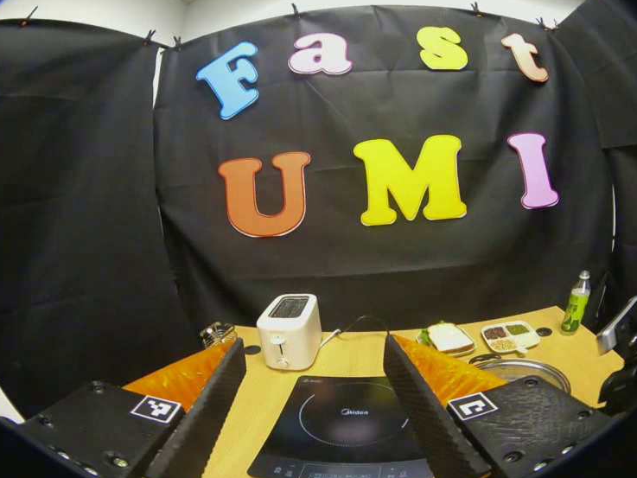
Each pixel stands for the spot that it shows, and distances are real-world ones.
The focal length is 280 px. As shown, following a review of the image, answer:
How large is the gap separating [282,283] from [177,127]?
30.20 inches

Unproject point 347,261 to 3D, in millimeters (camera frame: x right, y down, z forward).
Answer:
(92, 81, 863)

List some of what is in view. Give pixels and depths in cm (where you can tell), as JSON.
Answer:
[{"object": "toaster", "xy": [288, 330], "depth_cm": 58.1}, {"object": "cooktop", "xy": [343, 435]}]

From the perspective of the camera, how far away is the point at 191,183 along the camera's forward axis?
0.892 m

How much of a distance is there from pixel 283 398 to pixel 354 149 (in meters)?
0.796

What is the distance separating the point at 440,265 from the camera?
2.683 ft

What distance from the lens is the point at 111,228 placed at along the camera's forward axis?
27.69 inches

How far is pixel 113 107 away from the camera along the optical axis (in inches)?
25.88

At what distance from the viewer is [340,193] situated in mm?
842

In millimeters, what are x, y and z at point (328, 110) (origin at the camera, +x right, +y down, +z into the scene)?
(34, -472, 806)

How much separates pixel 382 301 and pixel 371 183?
42.6cm

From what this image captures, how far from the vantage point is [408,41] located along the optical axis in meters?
0.722

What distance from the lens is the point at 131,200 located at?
2.532ft

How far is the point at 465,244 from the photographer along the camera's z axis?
800mm

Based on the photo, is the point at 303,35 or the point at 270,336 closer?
the point at 270,336

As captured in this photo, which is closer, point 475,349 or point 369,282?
point 475,349

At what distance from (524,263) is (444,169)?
0.465 meters

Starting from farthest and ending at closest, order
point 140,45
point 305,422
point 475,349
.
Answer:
point 140,45
point 475,349
point 305,422
